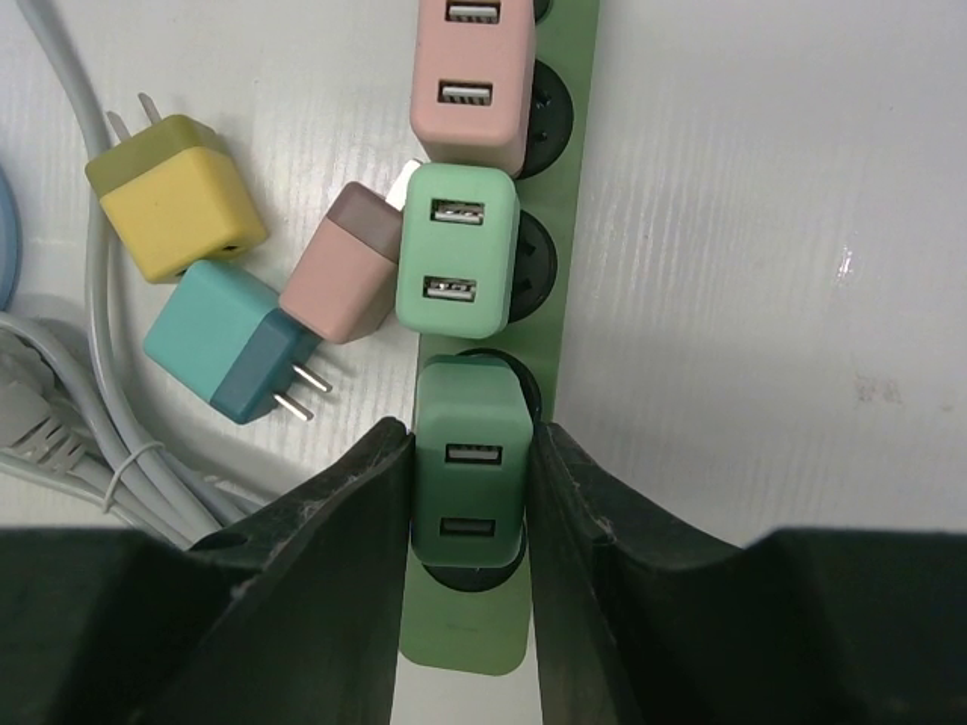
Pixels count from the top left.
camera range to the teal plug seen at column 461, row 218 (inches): 6
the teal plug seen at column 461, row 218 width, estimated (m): 0.03
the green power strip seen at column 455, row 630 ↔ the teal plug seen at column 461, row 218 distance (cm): 14
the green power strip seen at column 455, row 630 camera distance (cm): 20
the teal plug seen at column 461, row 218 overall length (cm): 4
